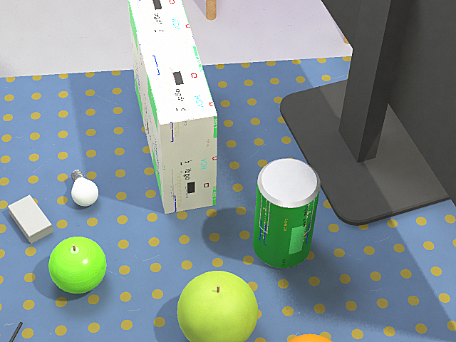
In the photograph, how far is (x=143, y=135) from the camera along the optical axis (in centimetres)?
113.3

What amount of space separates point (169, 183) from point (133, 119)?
0.168 metres

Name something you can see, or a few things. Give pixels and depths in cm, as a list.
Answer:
- box (174, 104): 95.0 cm
- can (285, 212): 92.5 cm

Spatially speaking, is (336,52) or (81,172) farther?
(336,52)

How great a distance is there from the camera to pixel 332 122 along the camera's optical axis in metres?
1.140

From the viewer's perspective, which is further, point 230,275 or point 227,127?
point 227,127

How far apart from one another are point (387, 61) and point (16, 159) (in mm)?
466

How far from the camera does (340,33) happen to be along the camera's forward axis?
7.920ft

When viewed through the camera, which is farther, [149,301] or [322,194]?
[322,194]

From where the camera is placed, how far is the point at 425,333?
3.155 ft

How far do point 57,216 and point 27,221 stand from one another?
3.9 centimetres

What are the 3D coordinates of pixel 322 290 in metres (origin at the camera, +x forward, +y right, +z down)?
(0.993, 0.105, 0.133)

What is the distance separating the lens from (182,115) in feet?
3.085

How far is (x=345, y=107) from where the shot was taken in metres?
1.088

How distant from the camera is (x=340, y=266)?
1013mm

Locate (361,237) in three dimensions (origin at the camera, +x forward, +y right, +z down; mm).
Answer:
(1039, 155, 77)

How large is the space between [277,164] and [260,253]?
11.5cm

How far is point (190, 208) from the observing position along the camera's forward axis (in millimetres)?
1058
